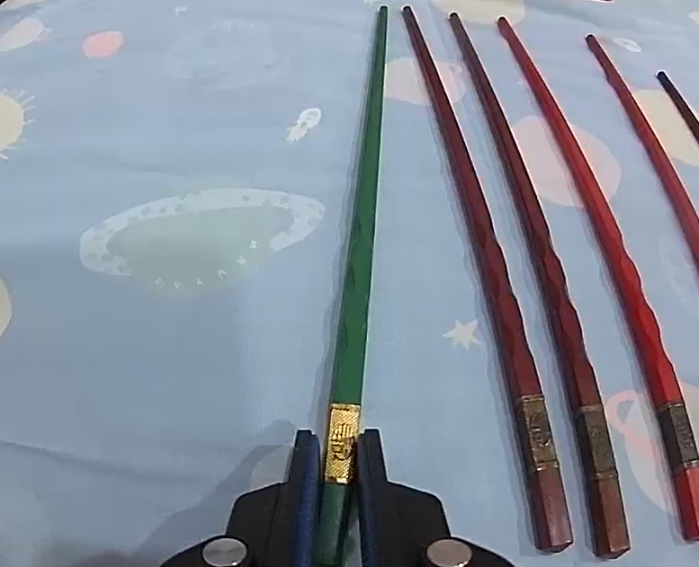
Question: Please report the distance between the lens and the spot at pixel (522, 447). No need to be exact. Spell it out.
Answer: Thirteen centimetres.

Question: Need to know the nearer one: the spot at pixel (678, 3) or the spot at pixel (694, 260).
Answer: The spot at pixel (694, 260).

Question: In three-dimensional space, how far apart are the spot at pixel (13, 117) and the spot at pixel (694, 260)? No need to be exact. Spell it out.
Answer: Twenty-seven centimetres.

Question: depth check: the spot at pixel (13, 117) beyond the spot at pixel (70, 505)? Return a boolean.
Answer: True

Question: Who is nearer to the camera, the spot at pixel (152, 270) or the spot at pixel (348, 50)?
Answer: The spot at pixel (152, 270).

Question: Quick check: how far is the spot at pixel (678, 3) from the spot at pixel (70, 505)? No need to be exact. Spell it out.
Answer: Forty-six centimetres.

